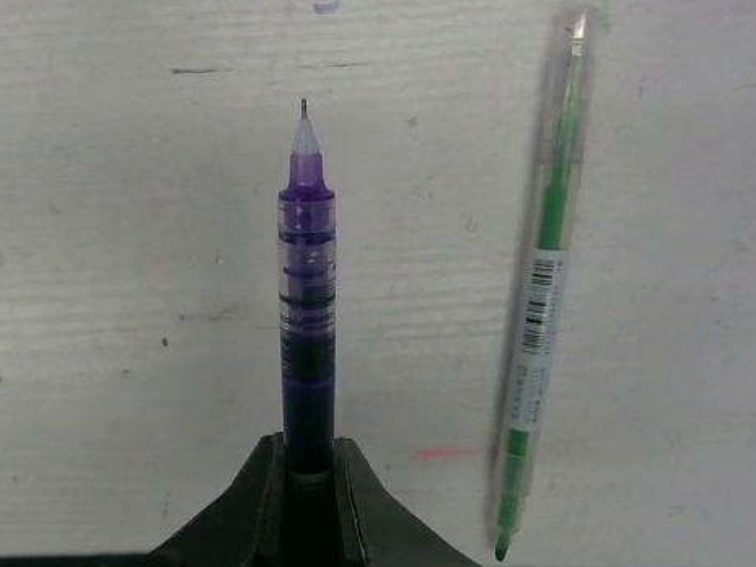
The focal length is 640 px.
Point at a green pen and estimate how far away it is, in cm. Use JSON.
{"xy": [569, 75], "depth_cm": 14.6}
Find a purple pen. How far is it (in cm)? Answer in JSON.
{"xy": [305, 201], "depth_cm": 10.1}
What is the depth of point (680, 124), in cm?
15.2
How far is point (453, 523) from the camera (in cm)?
18.7
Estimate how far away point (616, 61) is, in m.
0.146
